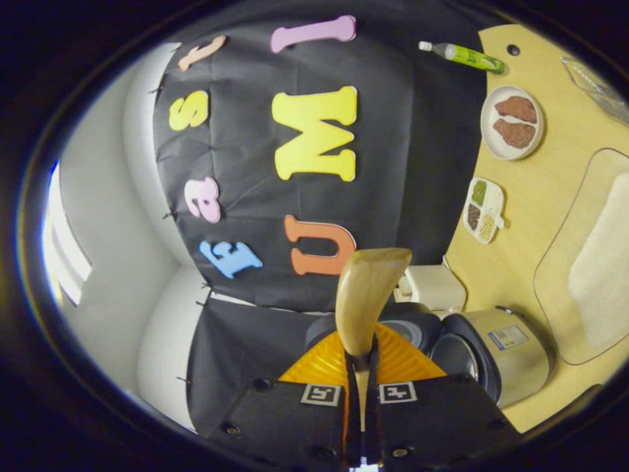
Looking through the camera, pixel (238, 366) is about 86.4 cm away.
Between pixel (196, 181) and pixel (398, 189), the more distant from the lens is pixel (196, 181).
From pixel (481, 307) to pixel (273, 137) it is 89.8 cm.
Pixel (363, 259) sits 8.2 cm from the camera.
